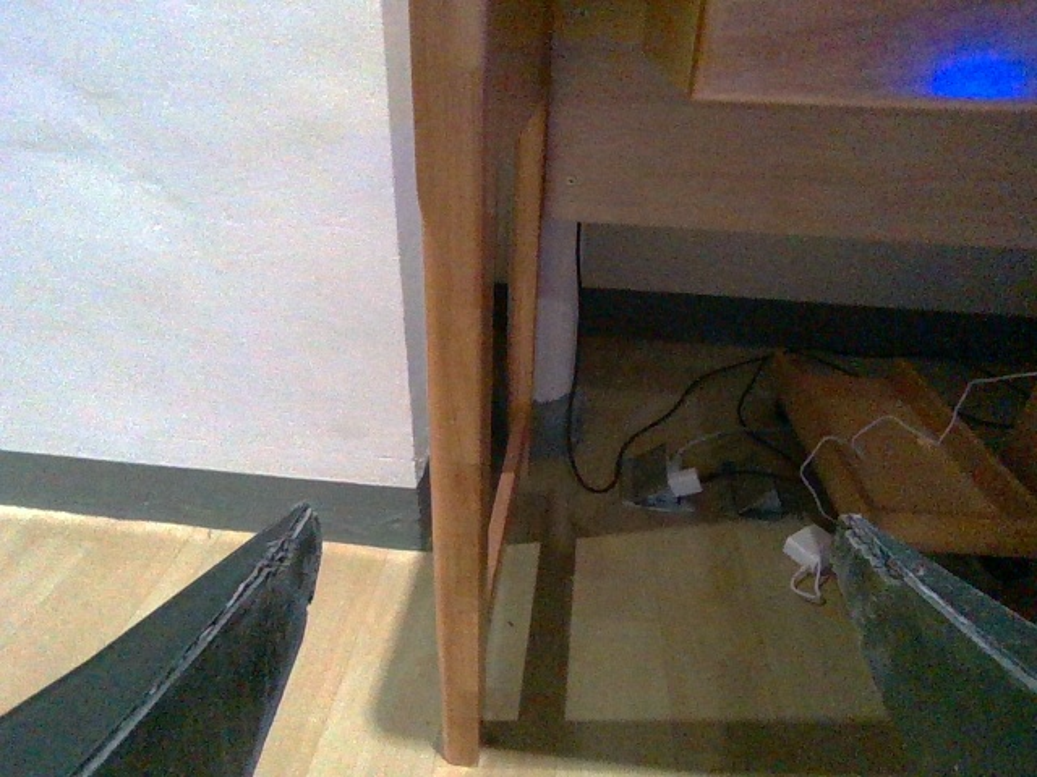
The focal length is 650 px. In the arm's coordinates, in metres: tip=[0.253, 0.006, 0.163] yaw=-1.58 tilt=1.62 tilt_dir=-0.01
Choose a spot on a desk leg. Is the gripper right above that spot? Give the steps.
Desk leg: pixel (454, 389)
Where the gripper would land: below the picture
Error right in the picture ≈ -0.044 m
Error up in the picture ≈ 0.282 m
Picture right, in the arm's axes = (cos(yaw), sin(yaw)) = (cos(-1.58), sin(-1.58)) = (-0.009, -1.000)
Picture up, in the arm's axes = (-sin(yaw), cos(yaw)) = (1.000, -0.009)
Move = error right · picture right + error up · picture up = -0.044 · (-0.009, -1.000) + 0.282 · (1.000, -0.009) = (0.282, 0.041) m
Target = tip + move = (0.253, 0.006) + (0.282, 0.041) = (0.535, 0.047) m
Length of the move = √(0.282² + 0.041²) = 0.285 m
Lined up (within 0.02 m)? 0.285 ≥ 0.02, so no
